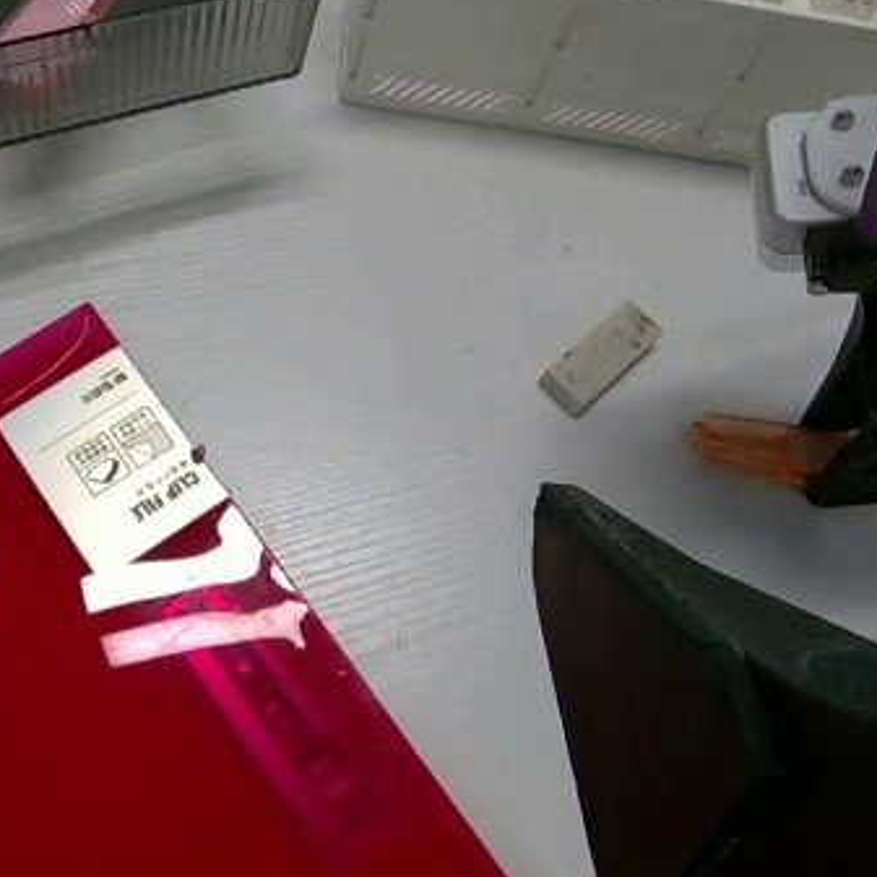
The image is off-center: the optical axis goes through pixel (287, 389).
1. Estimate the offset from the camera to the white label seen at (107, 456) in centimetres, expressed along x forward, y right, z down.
(36.0, -6.3, 2.3)
